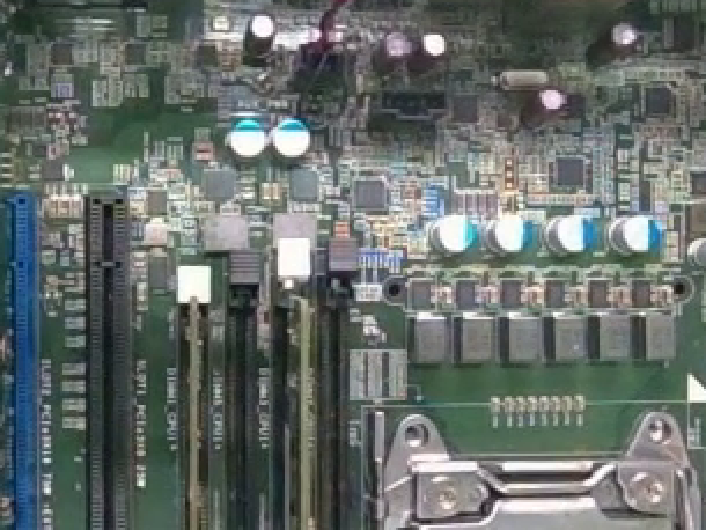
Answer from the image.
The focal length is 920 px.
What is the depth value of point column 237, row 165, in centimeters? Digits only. 20.2
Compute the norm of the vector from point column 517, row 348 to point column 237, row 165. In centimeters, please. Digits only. 7.4
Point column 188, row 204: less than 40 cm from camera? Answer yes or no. yes
